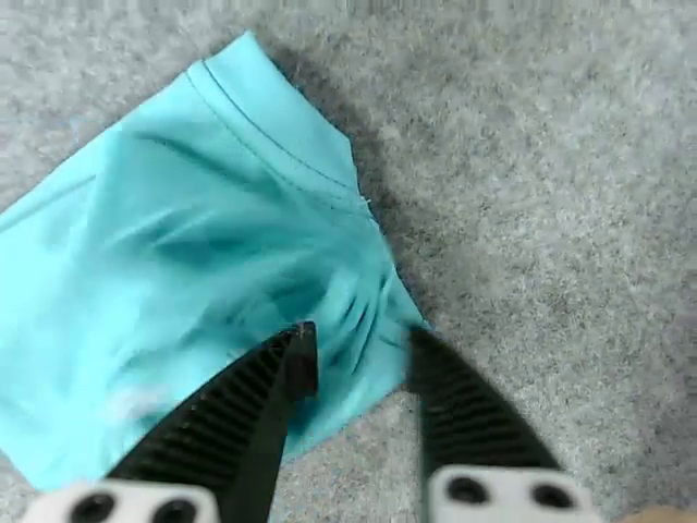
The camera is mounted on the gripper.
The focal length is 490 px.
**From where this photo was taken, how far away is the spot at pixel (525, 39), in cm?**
17.5 cm

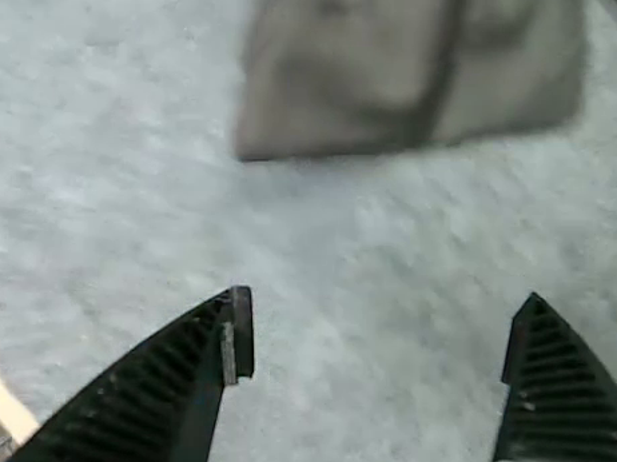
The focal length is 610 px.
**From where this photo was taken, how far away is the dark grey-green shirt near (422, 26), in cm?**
16.8 cm

